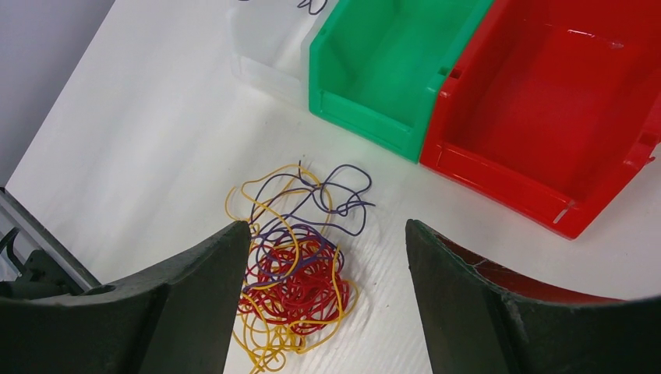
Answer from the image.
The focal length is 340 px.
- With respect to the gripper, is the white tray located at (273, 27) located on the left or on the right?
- left
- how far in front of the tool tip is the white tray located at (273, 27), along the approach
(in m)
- around 0.316 meters
